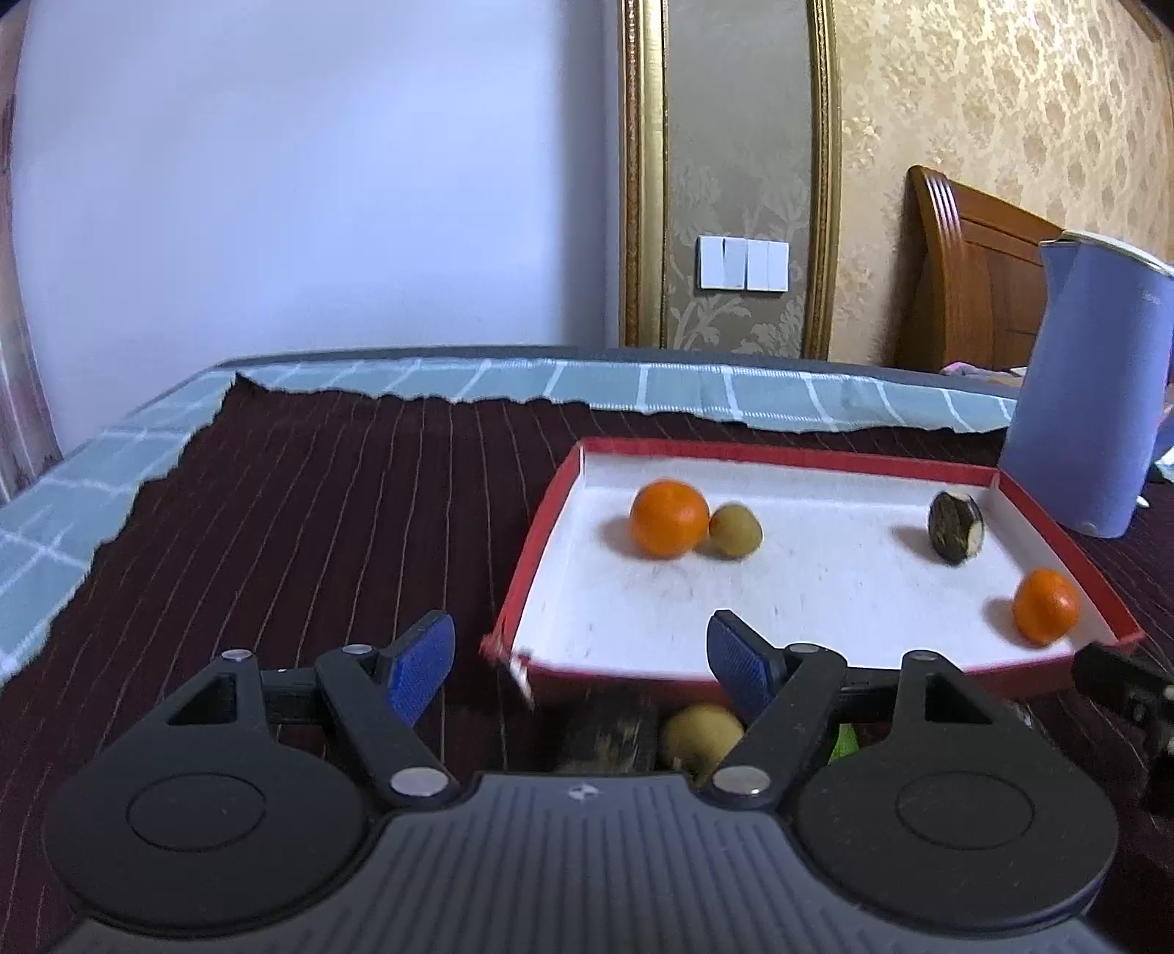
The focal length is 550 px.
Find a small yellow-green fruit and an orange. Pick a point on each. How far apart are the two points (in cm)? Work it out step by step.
Small yellow-green fruit: at (735, 531), depth ≈ 28.4 cm
Orange: at (670, 514), depth ≈ 28.1 cm
Difference across the image ≈ 3.7 cm
Depth difference = 28.4 − 28.1 = 0.3 cm
Total distance = √(difference across the image² + depth difference²) = √(3.7² + 0.3²) = 3.7 cm
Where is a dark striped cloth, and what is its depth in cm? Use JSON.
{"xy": [307, 525], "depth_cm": 32.3}
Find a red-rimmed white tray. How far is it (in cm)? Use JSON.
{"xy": [845, 571], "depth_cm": 27.8}
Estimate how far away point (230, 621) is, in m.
0.241
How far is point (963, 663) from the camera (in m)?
0.209
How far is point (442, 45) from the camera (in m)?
0.675
